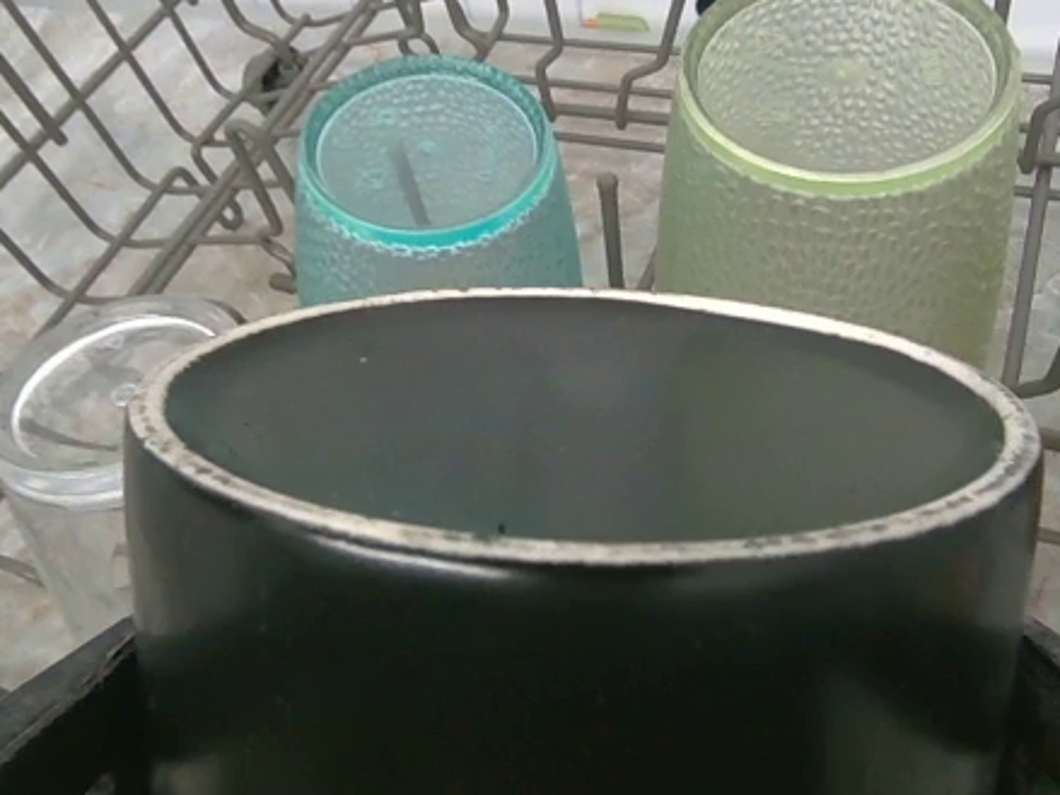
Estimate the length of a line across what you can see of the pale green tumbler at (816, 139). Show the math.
Real span ≈ 5.5 cm
Edge pixels: (674, 111), (1012, 179)
Span in the image = sqrt((1012 - 674)^2 + (179 - 111)^2) = 345 px
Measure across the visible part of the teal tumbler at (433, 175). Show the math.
Real span ≈ 5.4 cm
Edge pixels: (297, 185), (562, 166)
Span in the image = sqrt((562 - 297)^2 + (185 - 166)^2) = 266 px
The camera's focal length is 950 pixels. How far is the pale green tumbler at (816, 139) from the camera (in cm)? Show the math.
Depth = focal length * real span / span in the image = 950 * 5.5 / 345 = 15.1 cm
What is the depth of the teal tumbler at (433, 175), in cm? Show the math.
Depth = focal length * real span / span in the image = 950 * 5.4 / 266 = 19.3 cm
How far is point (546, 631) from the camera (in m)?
0.053
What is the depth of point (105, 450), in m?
0.190
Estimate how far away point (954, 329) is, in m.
0.167
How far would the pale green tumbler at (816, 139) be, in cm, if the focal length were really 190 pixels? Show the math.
Depth = focal length * real span / span in the image = 190 * 5.5 / 345 = 3.0 cm
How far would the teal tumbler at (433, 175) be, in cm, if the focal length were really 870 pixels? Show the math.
Depth = focal length * real span / span in the image = 870 * 5.4 / 266 = 17.7 cm
